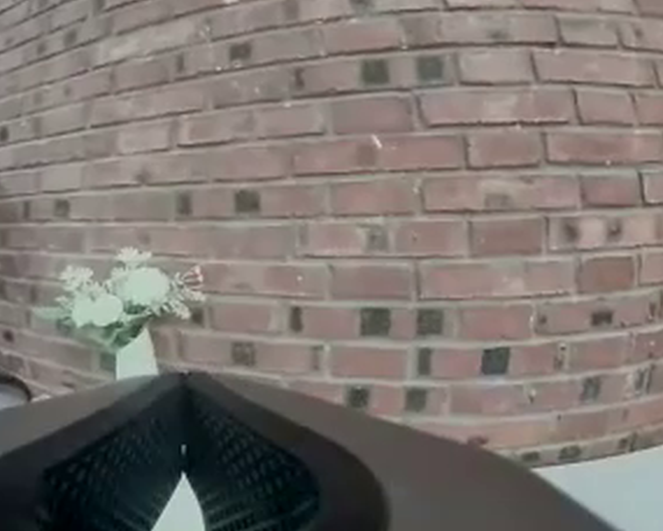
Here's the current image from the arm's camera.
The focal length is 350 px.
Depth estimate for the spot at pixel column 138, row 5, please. 46.0 cm.
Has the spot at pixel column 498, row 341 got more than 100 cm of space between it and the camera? nope
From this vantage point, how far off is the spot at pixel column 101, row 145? I'd estimate 49.6 cm.
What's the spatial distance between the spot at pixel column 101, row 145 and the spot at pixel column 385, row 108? approx 47.5 cm
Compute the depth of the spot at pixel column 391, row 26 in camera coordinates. It's 47.5 cm away.
